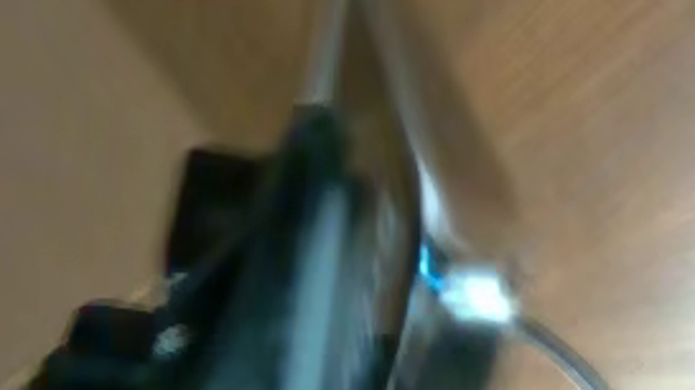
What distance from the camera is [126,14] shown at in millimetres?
851

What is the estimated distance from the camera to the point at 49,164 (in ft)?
2.74

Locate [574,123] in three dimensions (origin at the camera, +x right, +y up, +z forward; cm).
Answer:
(10.4, 3.3, 36.8)

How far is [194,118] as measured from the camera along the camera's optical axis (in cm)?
86.8

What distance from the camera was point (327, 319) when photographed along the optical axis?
0.14 m

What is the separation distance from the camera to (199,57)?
0.75m

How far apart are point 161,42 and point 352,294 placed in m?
0.71

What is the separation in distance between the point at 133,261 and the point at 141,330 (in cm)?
65.0

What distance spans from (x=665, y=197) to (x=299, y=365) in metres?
0.25

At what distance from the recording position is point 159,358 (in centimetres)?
18.5

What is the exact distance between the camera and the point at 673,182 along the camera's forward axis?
13.18 inches

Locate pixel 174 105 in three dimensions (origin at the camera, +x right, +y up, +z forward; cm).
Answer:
(-16.6, 8.7, 87.0)

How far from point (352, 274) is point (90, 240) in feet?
2.40

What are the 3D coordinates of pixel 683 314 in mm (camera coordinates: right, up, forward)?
(164, -58, 380)

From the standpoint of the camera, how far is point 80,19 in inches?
34.37

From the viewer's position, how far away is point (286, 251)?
0.15 meters
